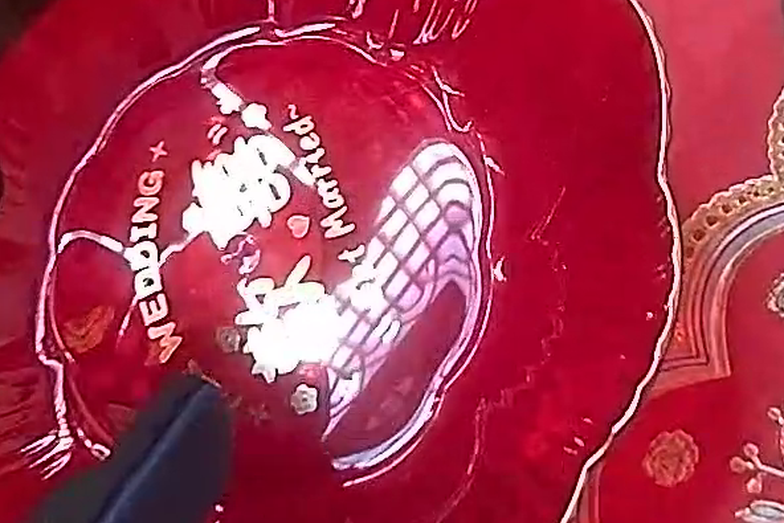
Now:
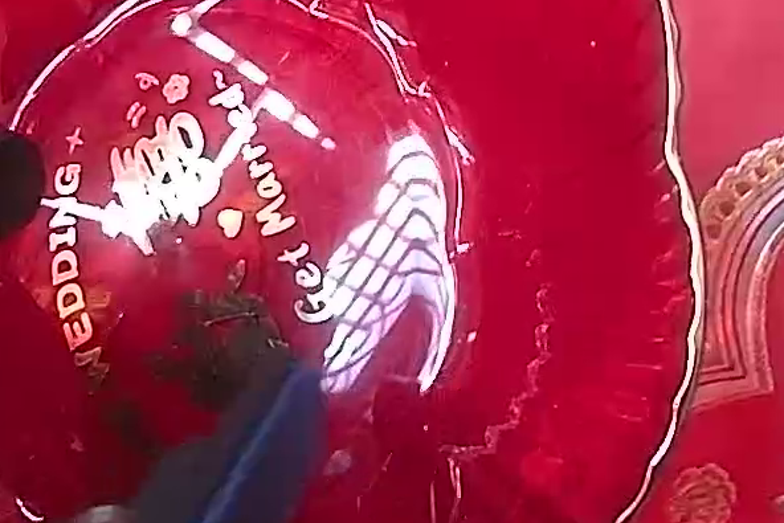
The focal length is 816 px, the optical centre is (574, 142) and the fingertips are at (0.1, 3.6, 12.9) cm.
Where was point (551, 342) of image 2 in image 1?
[564, 322]
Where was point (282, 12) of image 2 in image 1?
[348, 59]
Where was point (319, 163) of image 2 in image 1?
[377, 182]
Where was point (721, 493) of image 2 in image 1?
[686, 454]
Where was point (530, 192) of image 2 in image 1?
[547, 210]
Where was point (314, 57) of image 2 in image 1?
[375, 97]
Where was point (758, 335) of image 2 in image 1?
[719, 332]
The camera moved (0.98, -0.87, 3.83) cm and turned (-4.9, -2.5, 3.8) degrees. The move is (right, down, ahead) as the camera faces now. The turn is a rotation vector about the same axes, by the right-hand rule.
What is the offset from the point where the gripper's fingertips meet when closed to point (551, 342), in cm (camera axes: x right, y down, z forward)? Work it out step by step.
Match in image 1: (564, 322)
Lens distortion: small
Without the rotation = (564, 322) rotated by (4.9, 2.5, -3.8) degrees = (609, 249)
Disparity in y = 249 - 342 = -93 px
Pixels from centre = 249 - 142 = 107 px
Depth = (focal length * move down - pixels from centre * move ahead) / disparity = (816 * (-0.87) - 107 * 3.83) / (-93) = (-709.92 - 409.81) / (-93) = -1119.73 / (-93) = 12.0 cm
Right of the camera = (x - centre x) * depth / focal length = (551 - 574) * 12.0 / 816 = -0.3 cm
Down from the camera = (y - centre y) * depth / focal length = (342 - 142) * 12.0 / 816 = 2.9 cm
Offset = (right, down, depth) - fingertips = (-0.3, 2.9, 12.0) - (0.1, 3.6, 12.9) = (-0.4, -0.7, -0.9) cm
Between the fingers? yes
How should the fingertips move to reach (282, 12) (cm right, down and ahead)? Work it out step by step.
Match in image 1: (348, 59)
Lens distortion: too large to triangulate
Depth by eye ≈ 16.0 cm
Right of the camera ≈ -6.0 cm
Down from the camera ≈ -2.7 cm
Offset = (right, down, depth) - fingertips = (-6.0, -2.7, 16.0) - (0.1, 3.6, 12.9) = (-6.1, -6.3, 3.1) cm
Between the fingers? no
